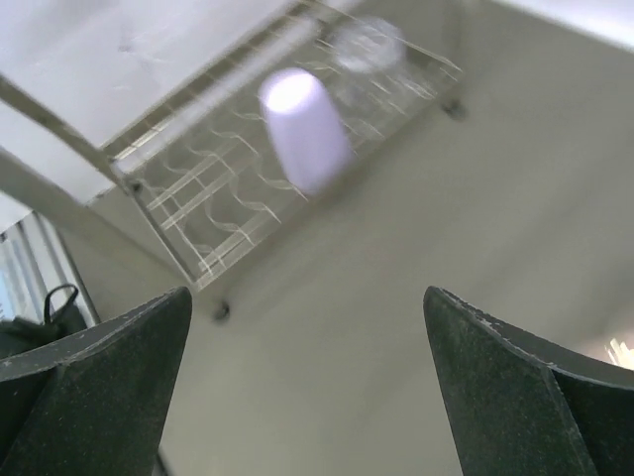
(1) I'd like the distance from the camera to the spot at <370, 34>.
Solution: about 39.0 centimeters
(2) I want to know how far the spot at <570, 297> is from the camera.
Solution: about 35.9 centimeters
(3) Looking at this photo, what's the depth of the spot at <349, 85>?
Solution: about 40.3 centimeters
